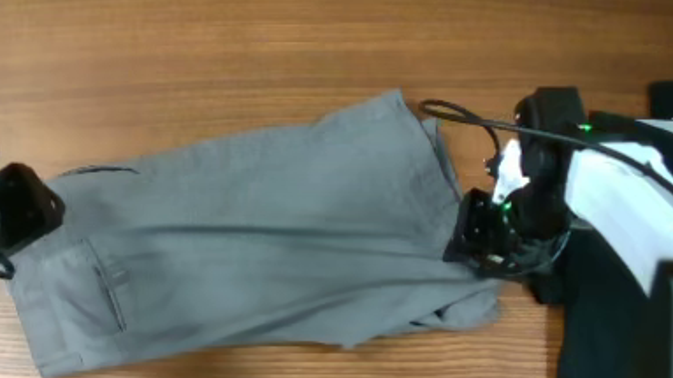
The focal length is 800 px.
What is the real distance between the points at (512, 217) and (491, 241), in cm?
4.3
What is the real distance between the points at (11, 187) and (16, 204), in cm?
1.6
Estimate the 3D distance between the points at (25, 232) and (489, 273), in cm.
48.9
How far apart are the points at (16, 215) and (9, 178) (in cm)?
3.4
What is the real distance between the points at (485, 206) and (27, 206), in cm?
44.7
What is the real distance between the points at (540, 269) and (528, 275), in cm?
2.0
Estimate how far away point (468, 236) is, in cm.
79.6
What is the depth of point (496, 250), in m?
0.800
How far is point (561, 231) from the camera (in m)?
0.737
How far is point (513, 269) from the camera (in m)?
0.813
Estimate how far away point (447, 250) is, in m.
0.886
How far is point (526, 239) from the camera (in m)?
0.767
